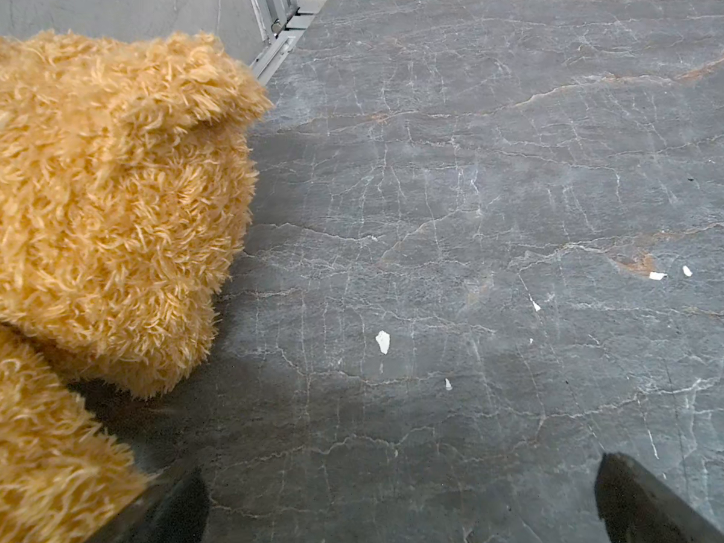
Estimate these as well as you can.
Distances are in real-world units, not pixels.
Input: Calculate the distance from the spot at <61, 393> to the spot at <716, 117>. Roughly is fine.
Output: That's roughly 33 centimetres.
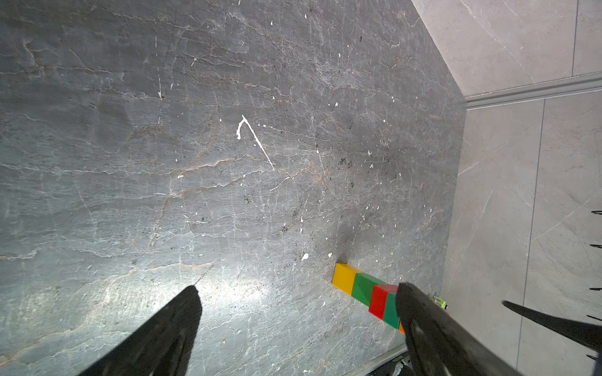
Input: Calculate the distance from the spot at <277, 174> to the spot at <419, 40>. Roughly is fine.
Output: That's roughly 47 centimetres.
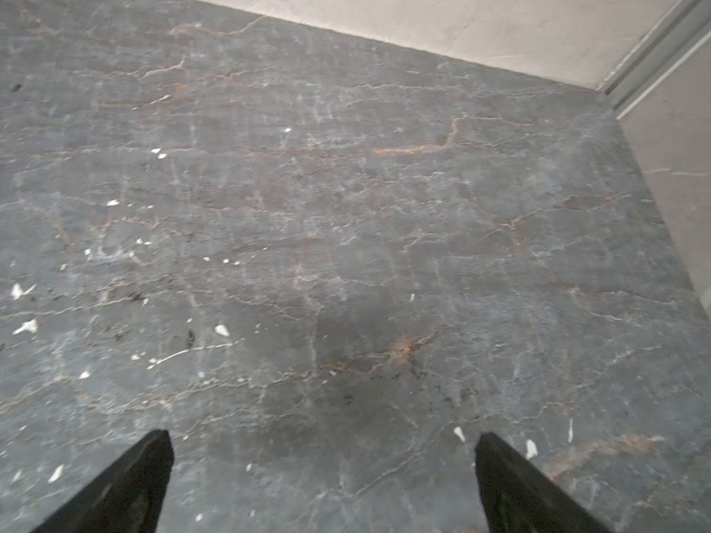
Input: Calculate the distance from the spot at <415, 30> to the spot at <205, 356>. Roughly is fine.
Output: That's roughly 41 centimetres.
